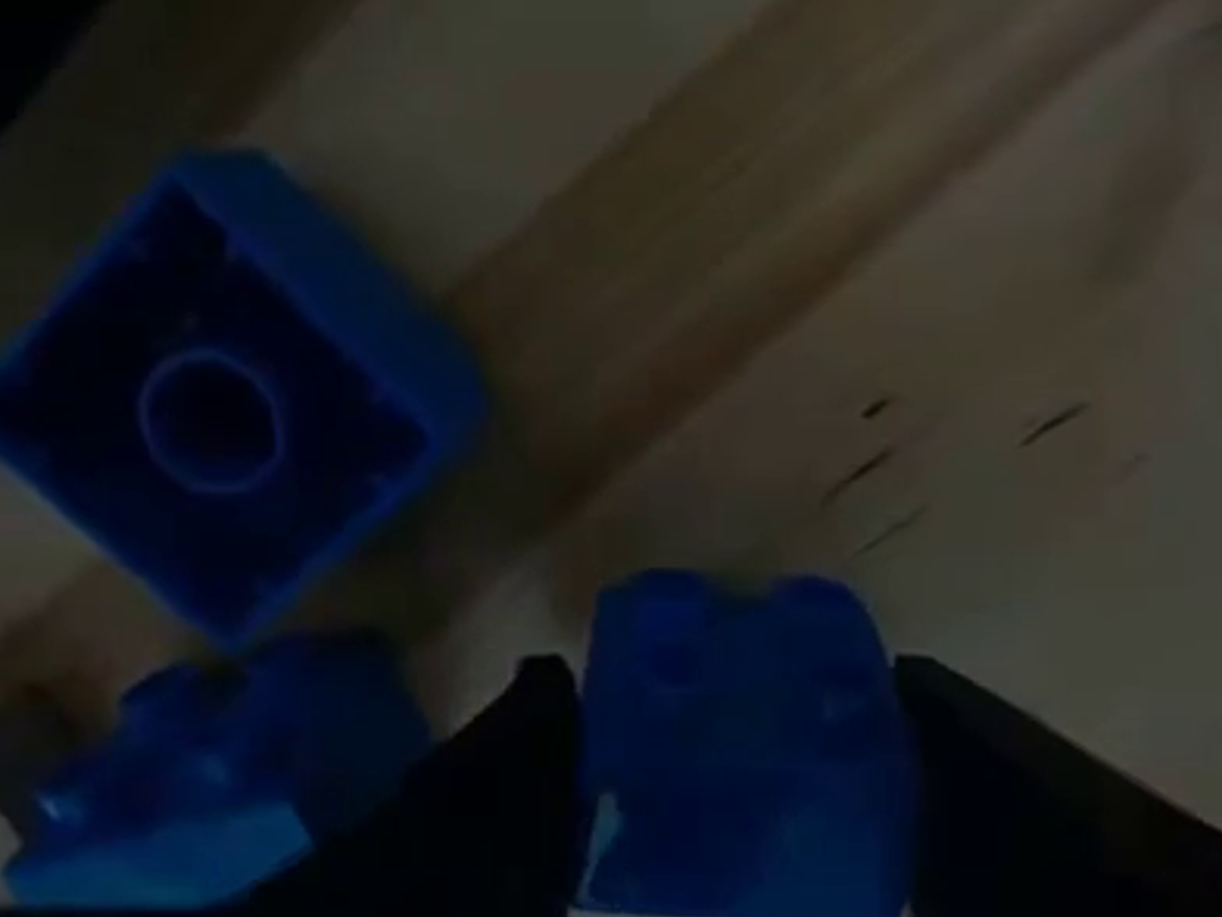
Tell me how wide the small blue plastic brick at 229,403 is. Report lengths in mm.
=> Roughly 31 mm
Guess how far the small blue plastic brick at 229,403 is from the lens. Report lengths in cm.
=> Roughly 9.2 cm
